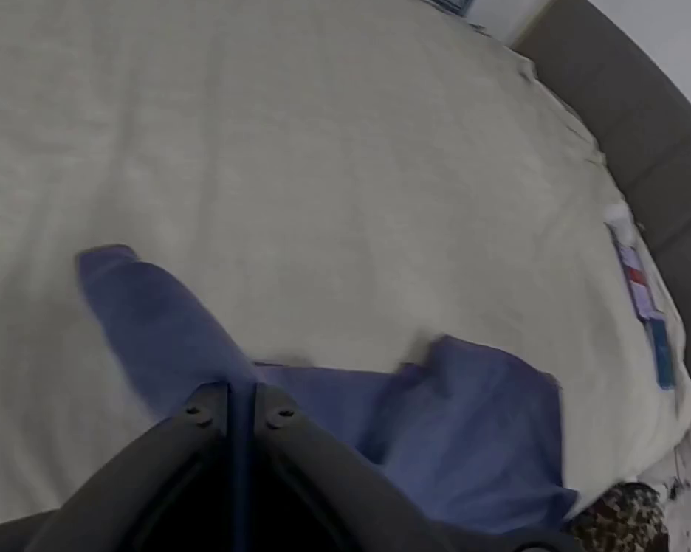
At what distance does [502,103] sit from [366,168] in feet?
1.63

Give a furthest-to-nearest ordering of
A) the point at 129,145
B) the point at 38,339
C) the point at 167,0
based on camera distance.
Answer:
the point at 167,0
the point at 129,145
the point at 38,339

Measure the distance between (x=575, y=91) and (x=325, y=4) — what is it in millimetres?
731

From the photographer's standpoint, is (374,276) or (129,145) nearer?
(129,145)

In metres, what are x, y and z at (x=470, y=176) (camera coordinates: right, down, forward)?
(0.169, -0.124, 0.534)

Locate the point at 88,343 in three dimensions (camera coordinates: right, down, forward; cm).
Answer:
(-14.4, 4.4, 20.8)

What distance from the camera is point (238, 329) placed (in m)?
0.27

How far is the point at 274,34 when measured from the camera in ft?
1.52

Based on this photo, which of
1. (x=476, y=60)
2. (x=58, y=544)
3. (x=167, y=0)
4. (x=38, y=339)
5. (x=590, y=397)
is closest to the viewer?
(x=58, y=544)

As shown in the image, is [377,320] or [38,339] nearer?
[38,339]

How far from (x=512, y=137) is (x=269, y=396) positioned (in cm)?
71.8

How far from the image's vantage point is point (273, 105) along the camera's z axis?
391mm

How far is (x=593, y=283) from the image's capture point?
0.61 m

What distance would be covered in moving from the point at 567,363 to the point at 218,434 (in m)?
0.50

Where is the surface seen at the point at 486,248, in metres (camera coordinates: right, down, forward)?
(0.165, -0.028, 0.477)

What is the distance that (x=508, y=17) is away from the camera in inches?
44.98

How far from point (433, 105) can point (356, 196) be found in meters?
0.29

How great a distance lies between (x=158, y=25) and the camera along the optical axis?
0.36 meters

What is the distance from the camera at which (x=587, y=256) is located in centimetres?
63.4

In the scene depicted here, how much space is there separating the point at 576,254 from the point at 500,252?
0.21 meters

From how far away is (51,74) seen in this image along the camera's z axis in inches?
10.24

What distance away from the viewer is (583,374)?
1.595ft

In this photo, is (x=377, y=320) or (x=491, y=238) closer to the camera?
(x=377, y=320)
